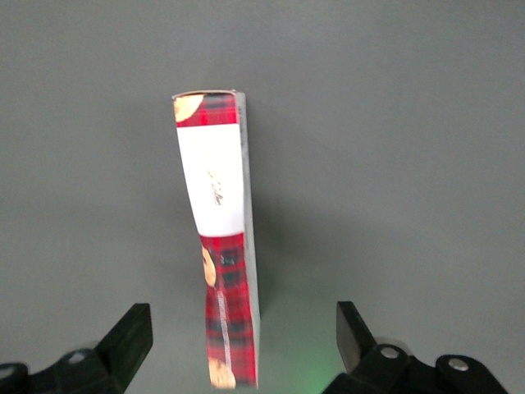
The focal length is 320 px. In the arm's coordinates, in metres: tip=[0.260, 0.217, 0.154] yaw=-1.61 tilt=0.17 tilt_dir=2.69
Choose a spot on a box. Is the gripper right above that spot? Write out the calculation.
Box: pixel (216, 189)
Spot straight below the gripper: (262, 201)
Error right in the image ≈ -0.024 m
Error up in the image ≈ 0.043 m
Image right, in the arm's axes = (cos(yaw), sin(yaw)) = (cos(-1.61), sin(-1.61)) = (-0.039, -0.999)
Image up, in the arm's axes = (-sin(yaw), cos(yaw)) = (0.999, -0.039)
Move = error right × image right + error up × image up = -0.024 × (-0.039, -0.999) + 0.043 × (0.999, -0.039) = (0.044, 0.022) m
New position = tip + move = (0.260, 0.217) + (0.044, 0.022) = (0.304, 0.239) m
Length of the move = √(0.044² + 0.022²) = 0.049 m
Lined up (within 0.02 m)? 0.049 ≥ 0.02, so no
